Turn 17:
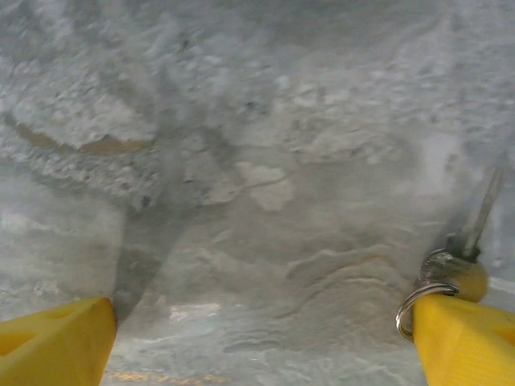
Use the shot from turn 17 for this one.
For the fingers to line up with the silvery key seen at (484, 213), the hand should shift 0.06 meters to the right.
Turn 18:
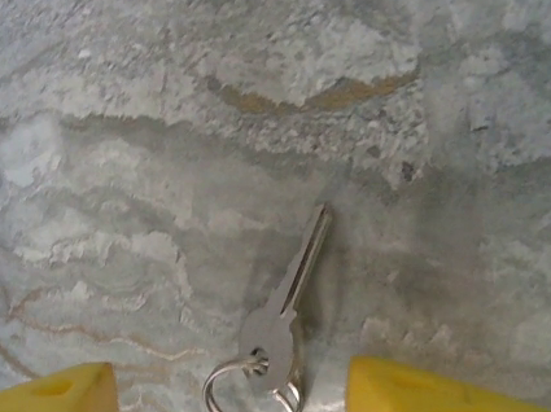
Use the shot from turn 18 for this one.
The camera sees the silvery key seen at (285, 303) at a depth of 0.10 meters.
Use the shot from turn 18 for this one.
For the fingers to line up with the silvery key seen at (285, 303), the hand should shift 0.01 meters to the right.
